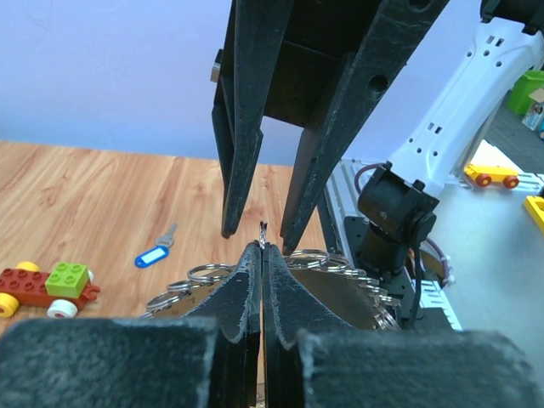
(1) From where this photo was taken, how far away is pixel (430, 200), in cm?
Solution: 43.4 centimeters
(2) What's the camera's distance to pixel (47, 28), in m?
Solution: 0.626 meters
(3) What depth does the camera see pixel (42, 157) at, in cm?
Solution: 64.7 centimeters
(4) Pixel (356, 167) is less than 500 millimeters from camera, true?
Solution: no
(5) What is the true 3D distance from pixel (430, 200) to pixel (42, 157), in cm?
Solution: 63.8 centimeters
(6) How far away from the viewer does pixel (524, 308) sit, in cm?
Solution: 50.7 centimeters
